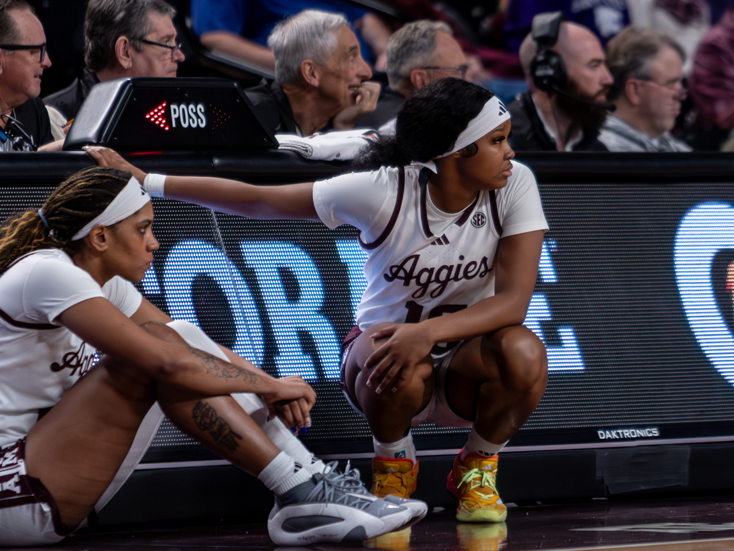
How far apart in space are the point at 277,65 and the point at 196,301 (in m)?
2.41

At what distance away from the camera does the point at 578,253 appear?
1098 cm

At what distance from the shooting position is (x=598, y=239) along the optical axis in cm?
1106

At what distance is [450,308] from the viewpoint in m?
10.1

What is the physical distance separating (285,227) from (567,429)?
1.08 m

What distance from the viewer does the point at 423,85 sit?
1210 centimetres

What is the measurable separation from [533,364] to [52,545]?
1494mm

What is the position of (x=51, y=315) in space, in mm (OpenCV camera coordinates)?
(-802, 100, 8684)

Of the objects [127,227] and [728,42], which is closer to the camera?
[127,227]

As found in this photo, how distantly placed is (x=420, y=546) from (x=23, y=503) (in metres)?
1.03

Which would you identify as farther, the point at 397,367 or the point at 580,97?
the point at 580,97

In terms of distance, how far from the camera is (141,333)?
8.57 meters

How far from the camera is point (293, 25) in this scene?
40.1 feet

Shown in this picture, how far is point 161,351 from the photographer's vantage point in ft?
28.1

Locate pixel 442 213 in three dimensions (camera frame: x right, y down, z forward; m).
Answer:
(0.22, -0.18, 9.86)

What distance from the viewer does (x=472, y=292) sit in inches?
397

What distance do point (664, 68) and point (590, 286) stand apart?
306cm

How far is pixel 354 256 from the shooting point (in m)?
10.7

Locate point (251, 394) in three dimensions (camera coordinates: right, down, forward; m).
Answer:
(-0.31, 0.32, 9.19)

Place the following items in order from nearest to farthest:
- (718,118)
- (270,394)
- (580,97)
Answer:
(270,394), (580,97), (718,118)

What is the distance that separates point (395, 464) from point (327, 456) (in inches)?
18.7

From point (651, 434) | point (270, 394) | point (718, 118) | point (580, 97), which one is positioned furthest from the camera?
point (718, 118)

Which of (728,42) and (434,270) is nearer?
(434,270)
